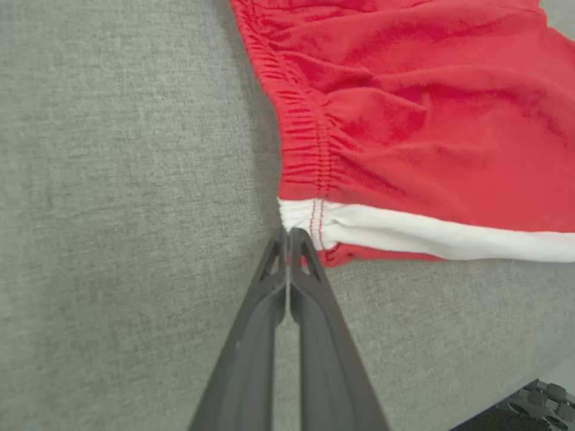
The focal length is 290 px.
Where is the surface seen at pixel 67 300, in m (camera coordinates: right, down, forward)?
(-0.067, 0.026, 0.086)

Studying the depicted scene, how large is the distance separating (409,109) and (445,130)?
0.025 m

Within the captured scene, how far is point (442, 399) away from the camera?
0.127 metres

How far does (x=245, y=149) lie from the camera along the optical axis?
0.360 feet

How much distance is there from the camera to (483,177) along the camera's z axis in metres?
0.149

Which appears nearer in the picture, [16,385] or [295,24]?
[16,385]

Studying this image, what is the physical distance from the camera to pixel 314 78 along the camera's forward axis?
0.408 feet

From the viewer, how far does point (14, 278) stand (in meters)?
0.083

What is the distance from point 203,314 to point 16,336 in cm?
5.3

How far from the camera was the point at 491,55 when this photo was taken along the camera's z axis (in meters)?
0.161

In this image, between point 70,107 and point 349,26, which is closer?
point 70,107

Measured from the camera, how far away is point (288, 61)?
122 mm

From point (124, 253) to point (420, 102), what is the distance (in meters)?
0.143

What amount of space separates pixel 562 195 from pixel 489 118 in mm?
68

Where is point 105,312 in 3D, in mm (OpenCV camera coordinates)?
(-56, 30, 89)

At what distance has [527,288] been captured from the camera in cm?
14.8

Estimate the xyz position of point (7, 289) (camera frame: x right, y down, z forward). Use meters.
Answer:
(-0.082, 0.022, 0.082)

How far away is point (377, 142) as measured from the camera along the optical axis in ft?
0.420

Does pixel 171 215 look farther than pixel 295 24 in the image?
No

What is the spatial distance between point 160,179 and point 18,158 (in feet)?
0.142

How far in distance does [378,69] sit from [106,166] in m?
0.124
